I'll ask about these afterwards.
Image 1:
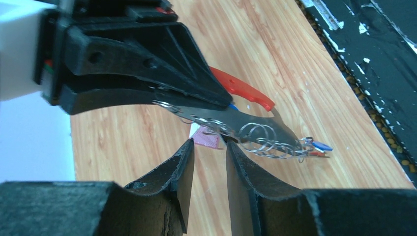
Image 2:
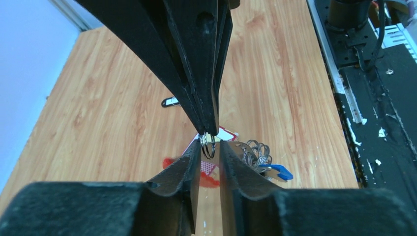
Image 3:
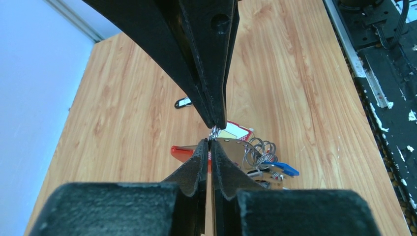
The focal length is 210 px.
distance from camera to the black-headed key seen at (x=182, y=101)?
44.6 centimeters
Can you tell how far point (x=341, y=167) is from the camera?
27.6 centimeters
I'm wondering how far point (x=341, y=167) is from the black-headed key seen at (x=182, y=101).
30.5 centimeters
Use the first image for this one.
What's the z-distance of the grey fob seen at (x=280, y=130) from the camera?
18.3 centimeters
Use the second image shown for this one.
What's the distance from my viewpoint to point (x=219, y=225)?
30.5 centimeters
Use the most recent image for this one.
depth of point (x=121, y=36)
69.8 centimeters
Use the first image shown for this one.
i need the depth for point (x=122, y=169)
50.7 centimeters
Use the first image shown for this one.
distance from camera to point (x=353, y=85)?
27.6 centimeters
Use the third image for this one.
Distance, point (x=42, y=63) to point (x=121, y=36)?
23.8 centimeters
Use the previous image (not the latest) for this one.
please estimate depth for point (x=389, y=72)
32.8 centimeters
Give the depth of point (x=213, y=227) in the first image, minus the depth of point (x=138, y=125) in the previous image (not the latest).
-9.0 centimeters
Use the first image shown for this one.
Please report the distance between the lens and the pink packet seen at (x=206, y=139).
36.0 centimeters
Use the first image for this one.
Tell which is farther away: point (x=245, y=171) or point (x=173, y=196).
point (x=245, y=171)
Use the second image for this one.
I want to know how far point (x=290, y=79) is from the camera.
38.4 centimeters
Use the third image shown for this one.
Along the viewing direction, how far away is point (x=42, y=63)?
60.9 centimeters
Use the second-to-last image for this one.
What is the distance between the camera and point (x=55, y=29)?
67.4 centimeters
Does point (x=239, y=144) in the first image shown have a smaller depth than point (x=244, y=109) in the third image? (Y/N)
Y
